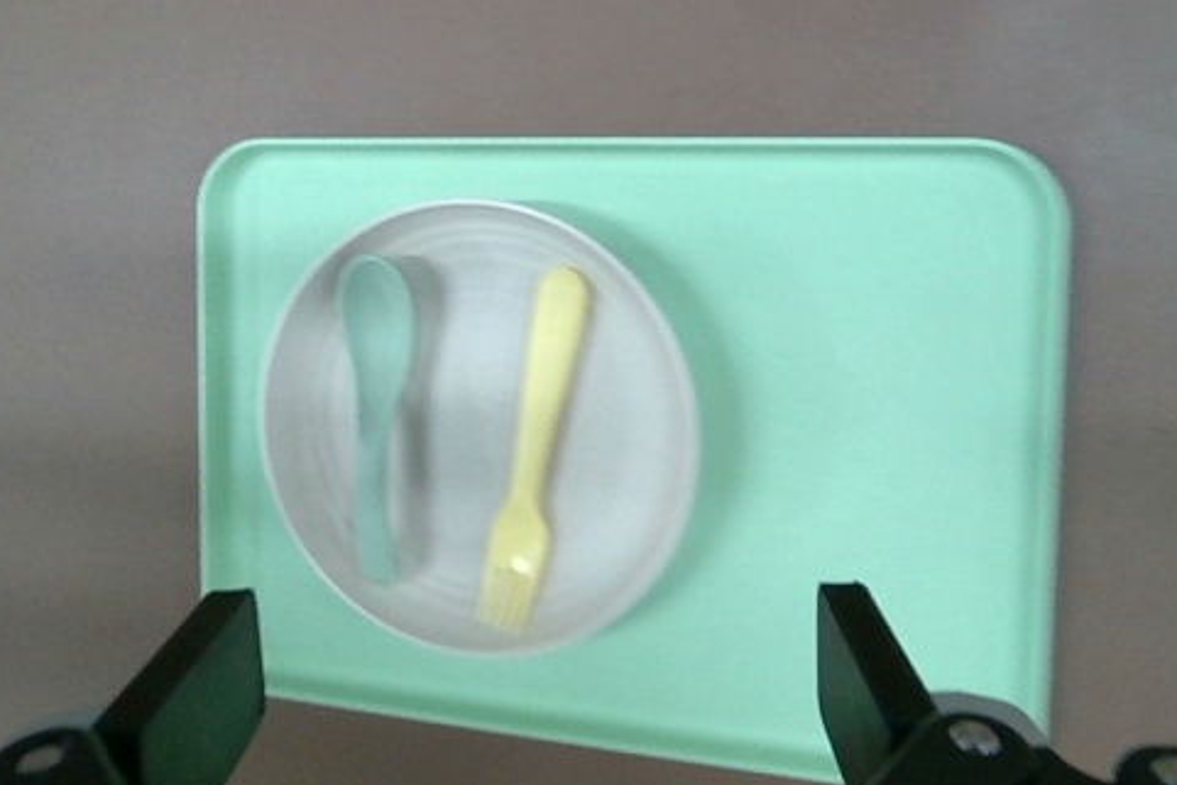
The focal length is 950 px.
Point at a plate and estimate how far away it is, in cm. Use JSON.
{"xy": [468, 255], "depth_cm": 41.9}
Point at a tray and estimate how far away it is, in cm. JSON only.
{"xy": [860, 292], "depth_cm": 38.5}
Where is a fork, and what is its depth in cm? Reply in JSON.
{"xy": [517, 536], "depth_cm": 41.5}
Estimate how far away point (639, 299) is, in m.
0.40
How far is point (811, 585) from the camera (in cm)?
39.4
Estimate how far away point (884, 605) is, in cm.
38.7
